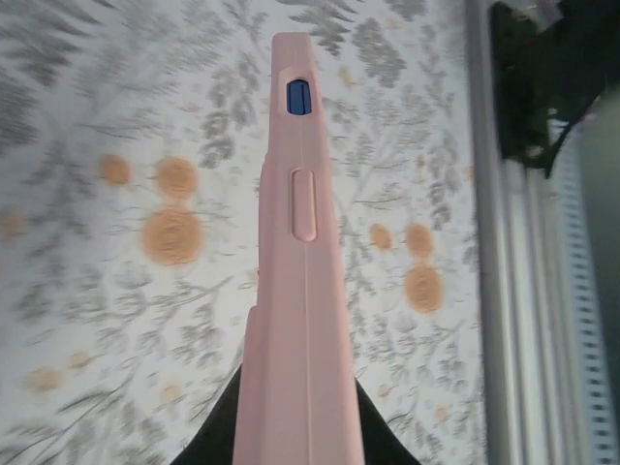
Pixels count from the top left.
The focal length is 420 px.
The point at x=618, y=109 is at a depth of 560mm.
The point at x=577, y=220 is at a depth of 461mm.
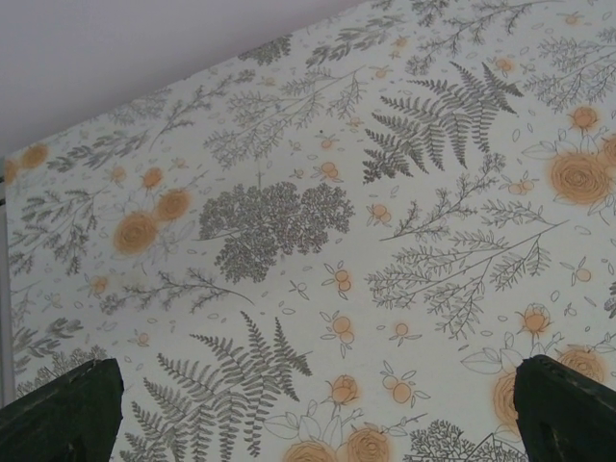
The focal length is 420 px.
The point at x=131, y=226 is at a depth of 368mm.
The point at x=126, y=203 is at a depth of 378mm.
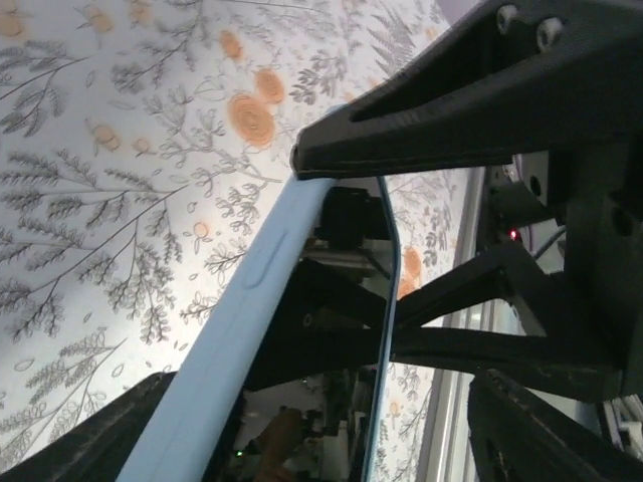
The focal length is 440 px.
The point at x=151, y=181 is at a depth of 230mm.
The point at x=70, y=160 is at a depth of 201mm.
